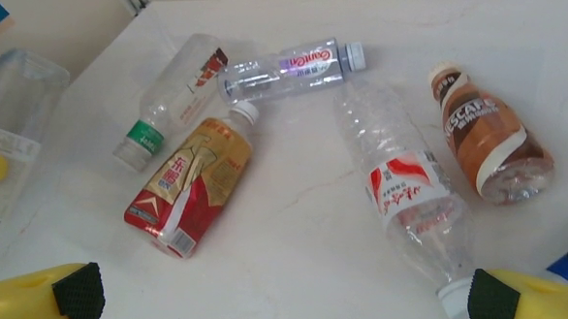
Question: Drawing a vertical line through the brown bottle at pixel column 482, row 133, how many of the purple-labelled bottle at pixel column 288, row 71 and the brown bottle at pixel column 482, row 133 lie strictly to its left in the picture: none or one?
Answer: one

Question: If someone named the wrong side of the red-and-gold bottle at pixel column 191, row 187 for the brown bottle at pixel column 482, row 133 from the camera's view, which side would the error say: left or right?
Answer: left

Question: Answer true or false: the red-labelled bottle at pixel column 404, row 187 is to the right of the red-and-gold bottle at pixel column 191, row 187.
Answer: true

Question: Which would a tape measure from the camera show a bigger reading for, the red-labelled bottle at pixel column 404, row 187 or the green-capped bottle at pixel column 172, row 100?
Answer: the green-capped bottle

Question: If the camera's near clipping plane were pushed steadily outward, which of the purple-labelled bottle at pixel column 288, row 71 or the red-labelled bottle at pixel column 404, row 187 would get clipped first?
Answer: the red-labelled bottle

Question: To push the red-labelled bottle at pixel column 404, row 187 off the nearer of the photo's left and right edges, which side of it do I poke, right or left?
Answer: left

